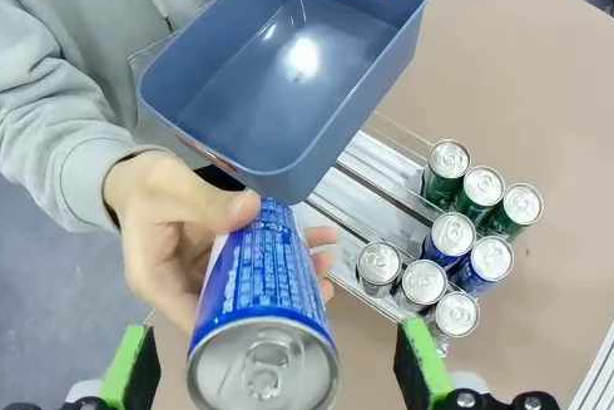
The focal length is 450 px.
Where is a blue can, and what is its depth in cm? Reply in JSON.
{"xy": [261, 319], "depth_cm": 12.1}
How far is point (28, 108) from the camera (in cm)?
37.2
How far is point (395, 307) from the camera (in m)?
0.587
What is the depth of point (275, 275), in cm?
14.6
